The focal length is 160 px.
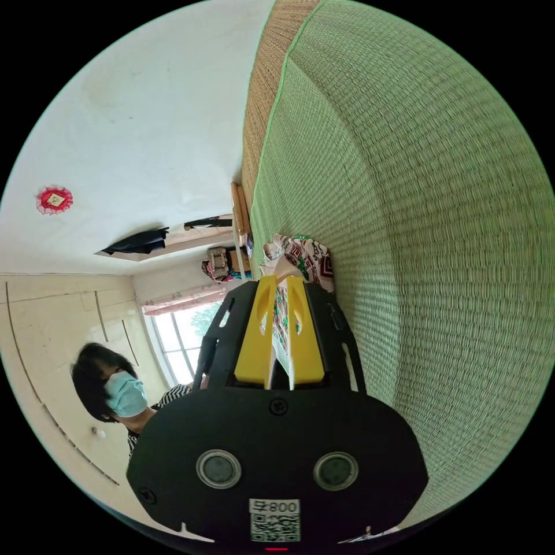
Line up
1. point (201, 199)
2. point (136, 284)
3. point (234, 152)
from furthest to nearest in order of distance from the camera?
point (136, 284)
point (201, 199)
point (234, 152)

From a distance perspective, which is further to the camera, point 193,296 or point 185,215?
point 193,296

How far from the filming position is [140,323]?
264.5 cm

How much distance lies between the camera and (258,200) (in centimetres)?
50.7

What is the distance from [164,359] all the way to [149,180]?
154.04 inches

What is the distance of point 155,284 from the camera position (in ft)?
8.980

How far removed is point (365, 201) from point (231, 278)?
272.1 centimetres

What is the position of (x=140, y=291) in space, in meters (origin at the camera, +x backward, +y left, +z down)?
(-2.659, 2.896, 0.202)

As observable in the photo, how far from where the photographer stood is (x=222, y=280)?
2.593 metres

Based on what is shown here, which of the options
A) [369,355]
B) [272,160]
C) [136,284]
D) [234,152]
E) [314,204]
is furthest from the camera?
[136,284]

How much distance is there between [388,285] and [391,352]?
0.055 meters

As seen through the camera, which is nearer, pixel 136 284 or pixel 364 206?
pixel 364 206

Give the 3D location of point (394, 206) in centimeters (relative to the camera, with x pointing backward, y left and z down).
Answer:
(-8.2, -7.4, -4.8)

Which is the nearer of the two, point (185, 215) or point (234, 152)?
point (234, 152)

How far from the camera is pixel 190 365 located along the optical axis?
321.8 centimetres

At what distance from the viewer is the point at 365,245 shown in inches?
4.72

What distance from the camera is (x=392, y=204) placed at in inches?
3.28

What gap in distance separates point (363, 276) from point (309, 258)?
86 millimetres

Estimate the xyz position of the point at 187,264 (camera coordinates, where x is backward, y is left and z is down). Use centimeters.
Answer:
(-287.1, 180.9, -34.1)

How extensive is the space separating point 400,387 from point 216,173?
102.6 cm

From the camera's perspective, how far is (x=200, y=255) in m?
2.727

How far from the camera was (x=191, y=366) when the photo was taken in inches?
126.83

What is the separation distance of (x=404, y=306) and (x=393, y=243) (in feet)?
0.142
